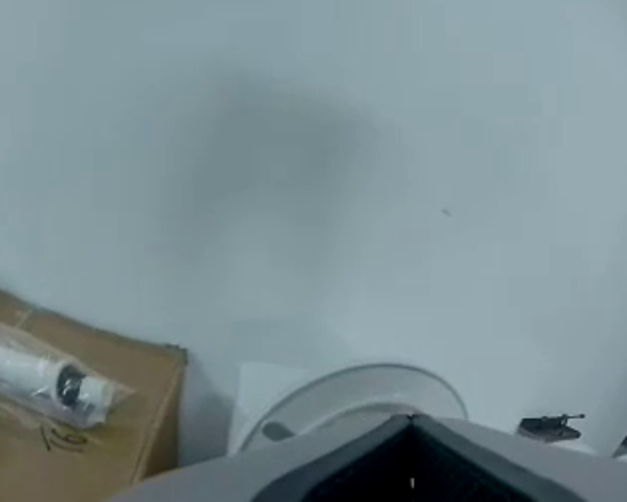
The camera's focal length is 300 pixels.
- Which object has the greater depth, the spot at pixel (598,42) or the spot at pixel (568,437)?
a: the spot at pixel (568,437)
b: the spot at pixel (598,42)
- a
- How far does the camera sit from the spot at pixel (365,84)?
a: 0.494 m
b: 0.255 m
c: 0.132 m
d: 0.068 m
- a
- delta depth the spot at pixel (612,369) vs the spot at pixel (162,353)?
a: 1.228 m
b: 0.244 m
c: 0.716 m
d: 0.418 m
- b
